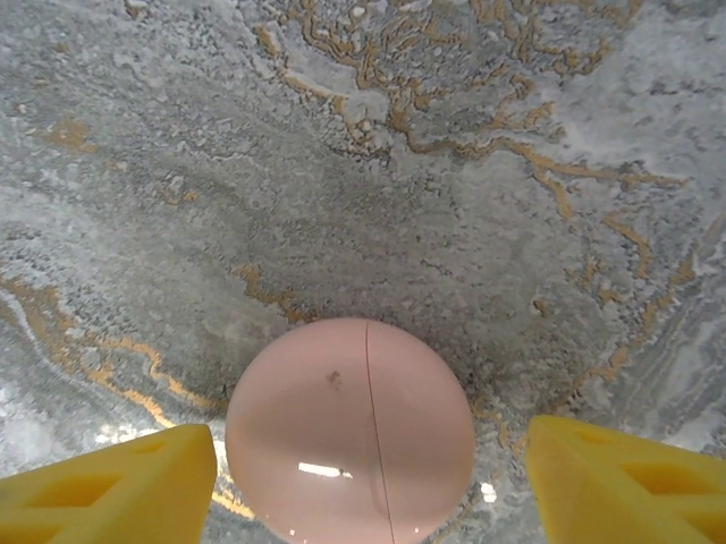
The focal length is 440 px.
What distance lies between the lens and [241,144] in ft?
0.291

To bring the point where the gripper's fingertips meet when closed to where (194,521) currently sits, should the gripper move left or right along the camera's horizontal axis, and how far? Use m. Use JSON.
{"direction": "left", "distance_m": 0.034}

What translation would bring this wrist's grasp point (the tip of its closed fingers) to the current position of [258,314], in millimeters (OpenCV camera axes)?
(-24, -26, 3)

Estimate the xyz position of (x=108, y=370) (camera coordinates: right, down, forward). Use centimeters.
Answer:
(-5.9, 2.3, 10.1)

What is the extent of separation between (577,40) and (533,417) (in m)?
0.074

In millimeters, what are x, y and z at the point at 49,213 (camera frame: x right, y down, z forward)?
(-68, -12, 94)

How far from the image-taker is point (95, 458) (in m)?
0.075

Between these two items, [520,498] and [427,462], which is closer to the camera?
[427,462]

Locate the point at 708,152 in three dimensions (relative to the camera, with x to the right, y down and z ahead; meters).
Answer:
(0.066, -0.023, 0.084)

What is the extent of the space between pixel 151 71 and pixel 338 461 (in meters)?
0.083

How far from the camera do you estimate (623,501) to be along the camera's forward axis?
0.198 ft

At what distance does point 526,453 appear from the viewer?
0.095 metres

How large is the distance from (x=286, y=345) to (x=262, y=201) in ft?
0.097

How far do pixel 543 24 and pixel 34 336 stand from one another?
0.413 ft

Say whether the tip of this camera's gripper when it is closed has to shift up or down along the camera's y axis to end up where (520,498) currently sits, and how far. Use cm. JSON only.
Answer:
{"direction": "down", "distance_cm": 1.7}

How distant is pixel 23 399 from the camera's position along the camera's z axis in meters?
0.104

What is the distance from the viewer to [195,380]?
10.0 cm

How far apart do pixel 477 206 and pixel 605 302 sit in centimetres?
3.4

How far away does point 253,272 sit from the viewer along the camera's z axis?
0.094 m

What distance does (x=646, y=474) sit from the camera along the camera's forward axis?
71mm

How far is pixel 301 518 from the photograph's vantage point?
3.34 inches

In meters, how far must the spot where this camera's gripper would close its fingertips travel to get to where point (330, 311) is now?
0.028

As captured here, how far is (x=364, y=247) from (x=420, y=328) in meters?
0.021
